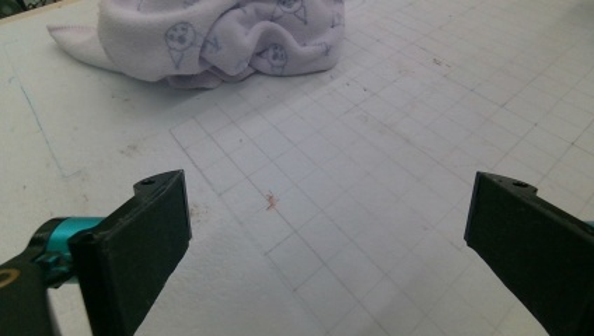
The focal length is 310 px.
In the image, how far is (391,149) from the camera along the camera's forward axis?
0.20 metres

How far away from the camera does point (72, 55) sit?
0.907 feet

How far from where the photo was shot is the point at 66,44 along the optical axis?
27.6cm

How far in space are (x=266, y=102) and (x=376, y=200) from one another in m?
0.11

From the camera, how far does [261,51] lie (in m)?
0.24

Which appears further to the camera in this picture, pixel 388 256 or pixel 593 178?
pixel 593 178

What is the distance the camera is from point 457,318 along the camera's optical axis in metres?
0.14

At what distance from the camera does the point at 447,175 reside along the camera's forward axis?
18.6cm

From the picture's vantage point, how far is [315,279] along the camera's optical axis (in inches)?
5.93

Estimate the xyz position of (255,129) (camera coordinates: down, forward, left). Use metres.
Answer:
(-0.027, 0.214, 0.029)

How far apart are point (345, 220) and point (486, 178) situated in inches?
3.47

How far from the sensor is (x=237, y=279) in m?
0.15

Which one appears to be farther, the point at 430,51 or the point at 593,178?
the point at 430,51

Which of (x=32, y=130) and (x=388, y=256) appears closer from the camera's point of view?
(x=388, y=256)

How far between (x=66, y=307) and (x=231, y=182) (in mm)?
100

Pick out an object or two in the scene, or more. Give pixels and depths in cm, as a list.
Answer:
- towel (217,38): 21.1 cm

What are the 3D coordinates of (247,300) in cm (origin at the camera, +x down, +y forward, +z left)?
(6.3, 14.5, 2.4)
